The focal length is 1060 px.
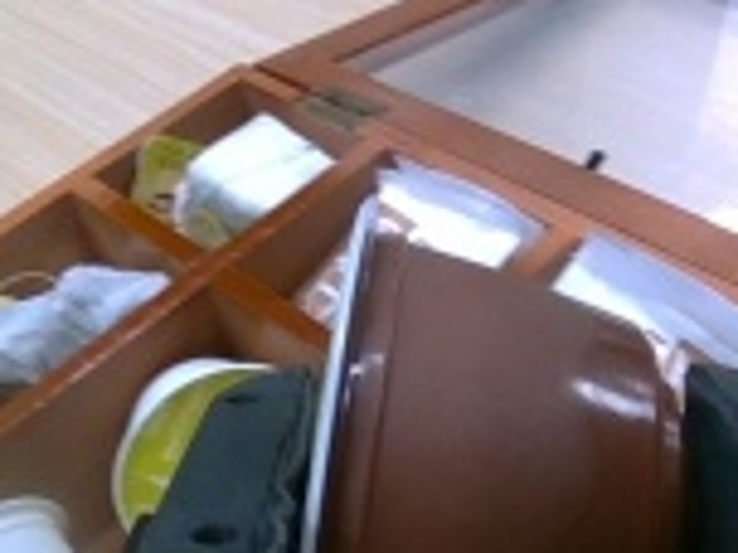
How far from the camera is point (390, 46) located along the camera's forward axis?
13.83 inches

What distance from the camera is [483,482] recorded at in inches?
3.30

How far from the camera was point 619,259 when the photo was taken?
0.23 meters

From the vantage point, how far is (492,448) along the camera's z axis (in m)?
0.09

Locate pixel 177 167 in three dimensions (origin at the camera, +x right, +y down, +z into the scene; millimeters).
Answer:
(-57, -32, 321)

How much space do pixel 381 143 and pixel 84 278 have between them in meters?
0.09

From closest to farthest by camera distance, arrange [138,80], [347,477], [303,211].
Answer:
1. [347,477]
2. [303,211]
3. [138,80]

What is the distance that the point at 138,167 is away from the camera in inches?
12.33

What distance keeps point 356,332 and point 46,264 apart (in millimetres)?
231

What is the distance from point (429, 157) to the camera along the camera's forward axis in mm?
282

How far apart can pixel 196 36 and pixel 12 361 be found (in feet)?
0.79

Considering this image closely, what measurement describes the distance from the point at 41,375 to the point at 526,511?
194 mm

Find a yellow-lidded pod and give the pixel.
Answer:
[177, 424]

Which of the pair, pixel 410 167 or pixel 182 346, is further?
pixel 410 167

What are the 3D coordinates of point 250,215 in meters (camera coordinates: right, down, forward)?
(-0.032, -0.016, 0.291)

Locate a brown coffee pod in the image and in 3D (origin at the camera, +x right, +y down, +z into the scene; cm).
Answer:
[483, 511], at (0.9, 1.9, 8.3)

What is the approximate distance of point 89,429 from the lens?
252mm

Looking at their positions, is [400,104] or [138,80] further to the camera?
[138,80]

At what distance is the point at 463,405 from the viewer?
86 mm
